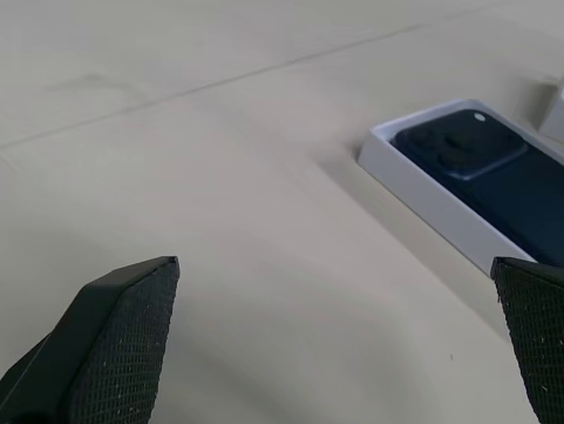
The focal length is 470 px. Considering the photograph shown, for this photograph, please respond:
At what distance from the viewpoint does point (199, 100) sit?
261 mm

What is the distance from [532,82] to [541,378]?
0.35 meters

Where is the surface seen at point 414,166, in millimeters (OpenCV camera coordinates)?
(60, -21, 209)

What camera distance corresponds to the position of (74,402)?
0.188 feet

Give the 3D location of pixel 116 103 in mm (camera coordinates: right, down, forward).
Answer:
(-87, -57, 248)

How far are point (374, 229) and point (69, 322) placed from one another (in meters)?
0.16

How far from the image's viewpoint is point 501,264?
98 millimetres

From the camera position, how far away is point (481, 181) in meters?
0.21

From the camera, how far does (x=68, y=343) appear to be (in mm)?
64

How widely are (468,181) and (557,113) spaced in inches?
5.78

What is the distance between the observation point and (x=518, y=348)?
0.295 feet

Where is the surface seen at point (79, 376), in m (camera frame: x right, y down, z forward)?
(-0.026, 0.021, 0.059)

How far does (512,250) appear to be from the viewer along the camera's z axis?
0.598 feet

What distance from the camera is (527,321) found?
8.7 cm

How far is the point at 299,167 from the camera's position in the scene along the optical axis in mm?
234

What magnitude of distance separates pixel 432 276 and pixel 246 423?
0.11 m

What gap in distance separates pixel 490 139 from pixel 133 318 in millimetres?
214
